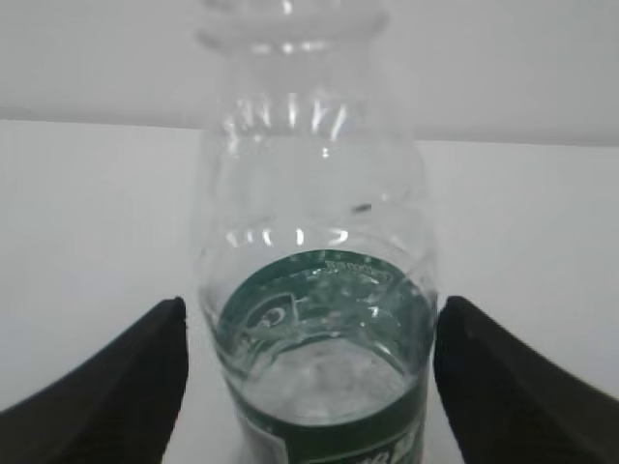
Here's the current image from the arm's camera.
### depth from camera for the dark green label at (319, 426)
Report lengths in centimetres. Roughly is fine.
Approximately 11 centimetres.

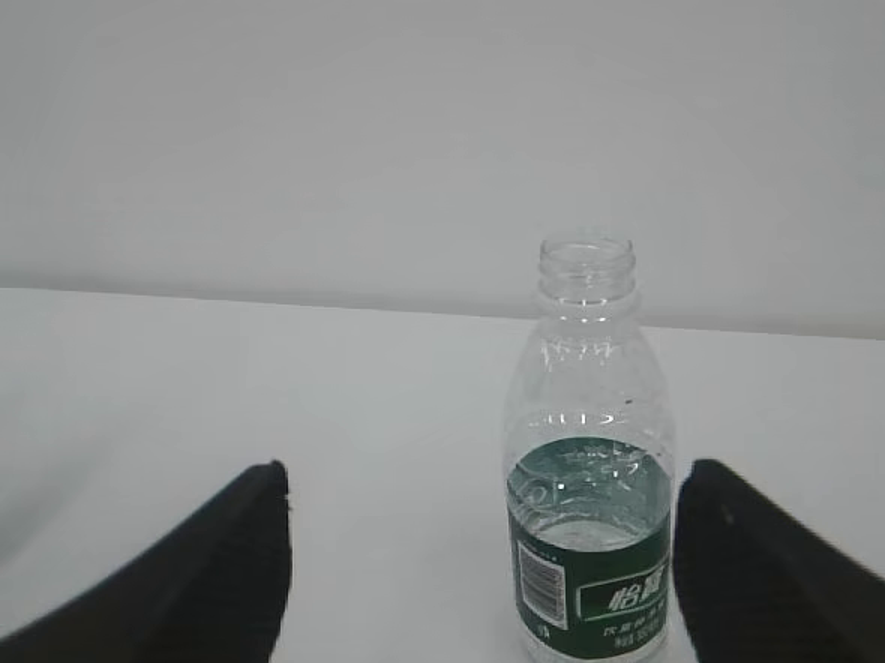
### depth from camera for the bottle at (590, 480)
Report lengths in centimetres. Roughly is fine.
Approximately 24 centimetres.

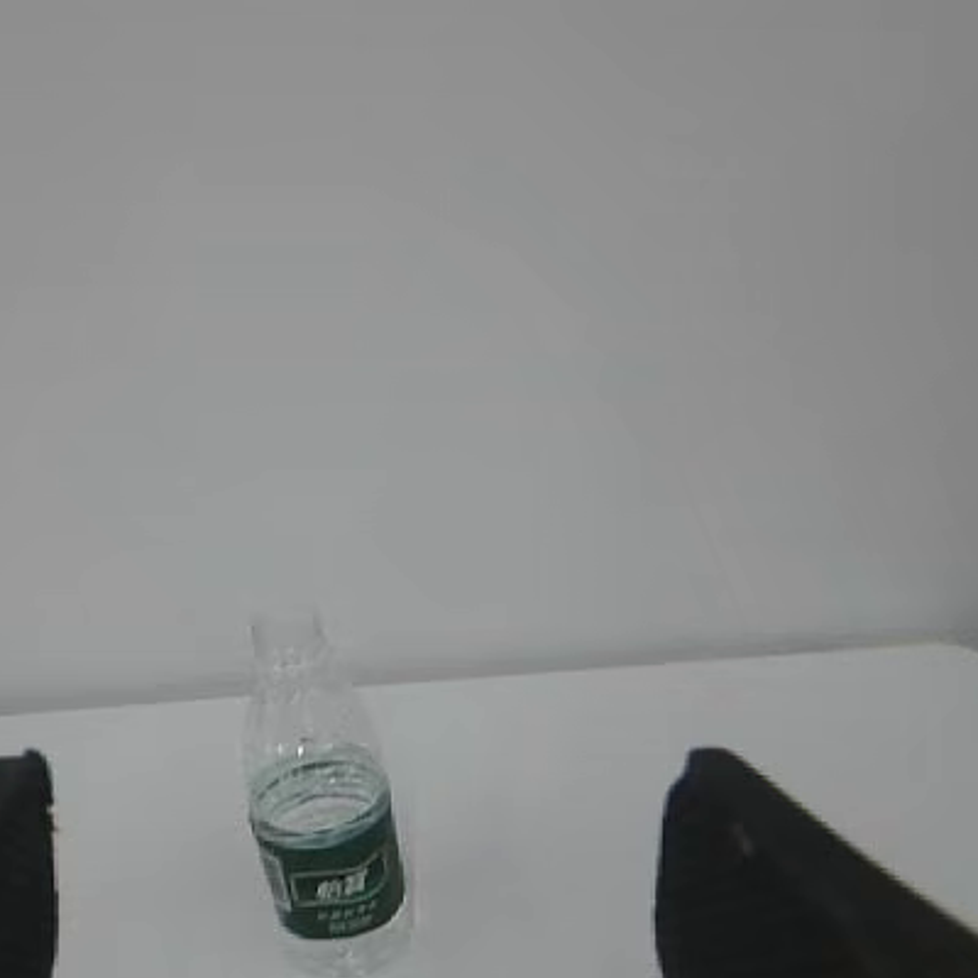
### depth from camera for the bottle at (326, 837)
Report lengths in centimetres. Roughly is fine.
Approximately 50 centimetres.

